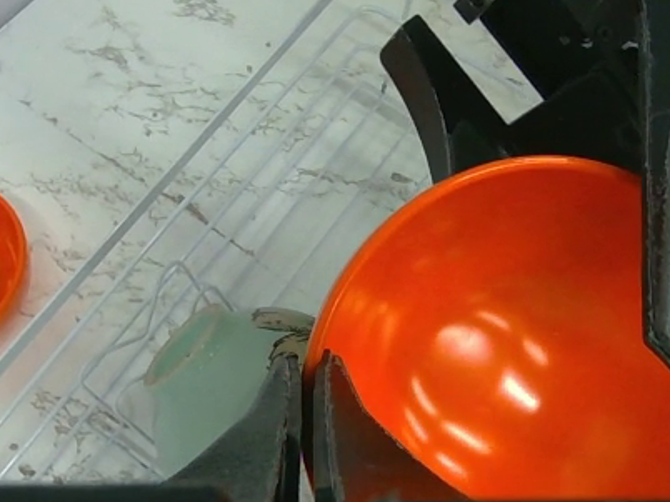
Operator: When you look at this photo, can you tell me which of the two, the spot at pixel (159, 364) or the spot at pixel (257, 481), is positioned farther away from the camera that took it?
Robot: spot at pixel (159, 364)
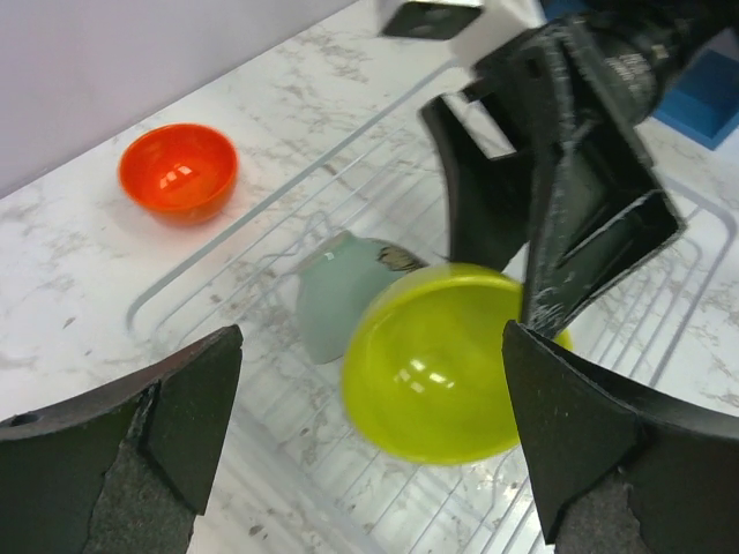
Operator: When you look at this photo, can you tell me which of the two, the spot at pixel (352, 465) or the spot at pixel (546, 234), is positioned farther away from the camera that took it?
Robot: spot at pixel (352, 465)
